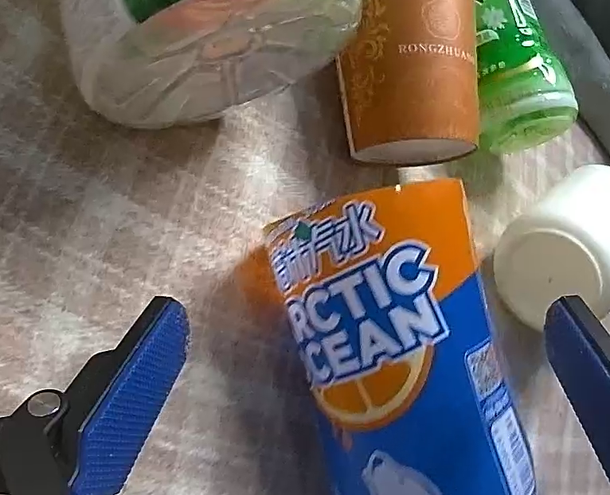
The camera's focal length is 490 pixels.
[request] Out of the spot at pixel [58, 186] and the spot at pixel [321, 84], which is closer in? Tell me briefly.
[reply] It looks like the spot at pixel [58, 186] is nearer.
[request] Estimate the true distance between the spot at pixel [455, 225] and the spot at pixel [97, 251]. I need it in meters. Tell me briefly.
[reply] The distance is about 0.101 meters.
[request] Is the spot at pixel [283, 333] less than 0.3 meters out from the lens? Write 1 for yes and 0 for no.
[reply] 1
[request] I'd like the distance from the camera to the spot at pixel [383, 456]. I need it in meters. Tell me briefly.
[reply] The camera is 0.127 meters from the spot at pixel [383, 456].
